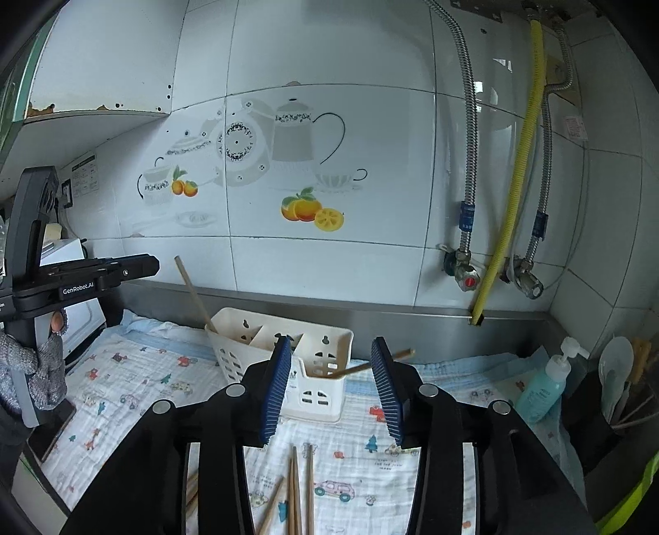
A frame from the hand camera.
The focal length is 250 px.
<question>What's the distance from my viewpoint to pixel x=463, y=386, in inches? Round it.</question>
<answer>Roughly 15 in.</answer>
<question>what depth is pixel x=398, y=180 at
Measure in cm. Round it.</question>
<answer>35 cm, roughly.</answer>
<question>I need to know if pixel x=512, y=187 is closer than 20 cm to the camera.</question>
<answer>No.</answer>
